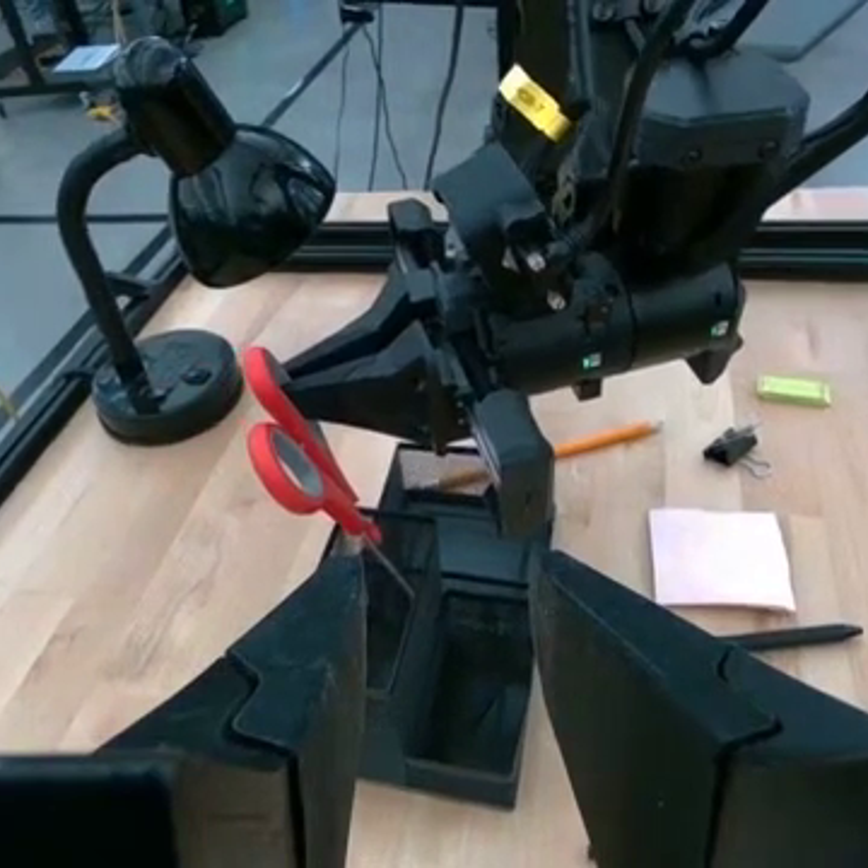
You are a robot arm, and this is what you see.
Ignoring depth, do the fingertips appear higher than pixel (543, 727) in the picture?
yes

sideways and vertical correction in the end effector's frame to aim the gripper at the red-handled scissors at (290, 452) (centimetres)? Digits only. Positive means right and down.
(-4.2, 5.6)

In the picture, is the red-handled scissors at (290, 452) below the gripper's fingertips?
no

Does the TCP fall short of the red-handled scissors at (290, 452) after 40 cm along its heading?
no

